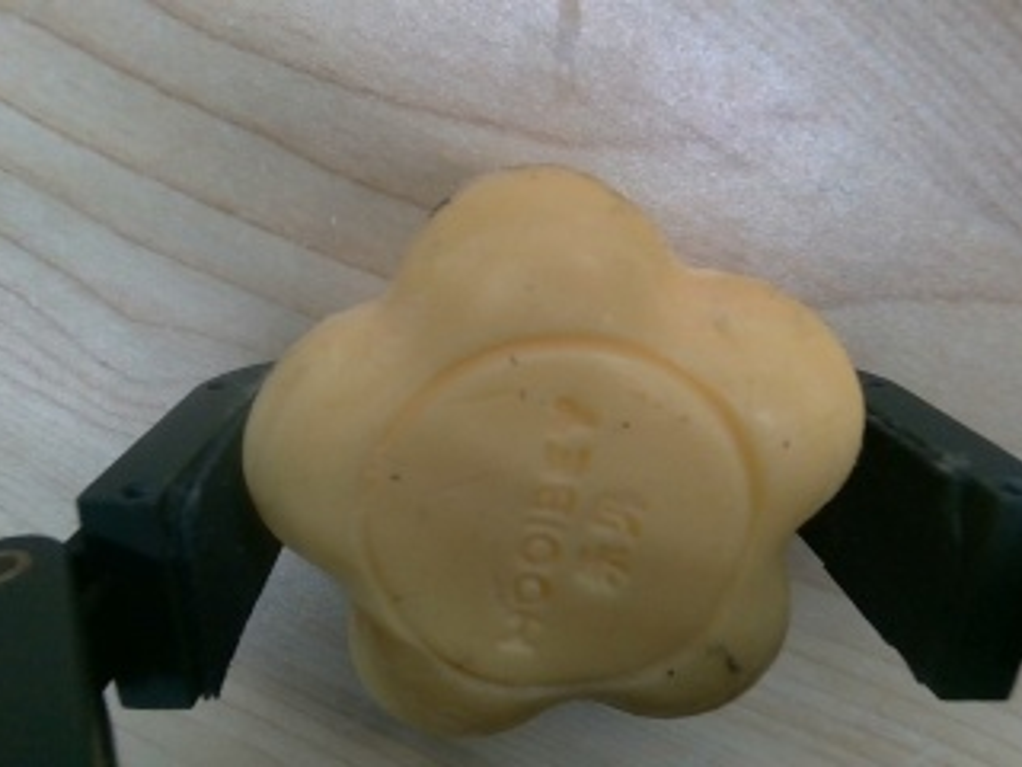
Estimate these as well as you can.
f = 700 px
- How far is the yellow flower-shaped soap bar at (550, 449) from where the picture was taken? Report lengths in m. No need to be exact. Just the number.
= 0.06
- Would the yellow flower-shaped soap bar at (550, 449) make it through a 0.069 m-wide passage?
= Yes.
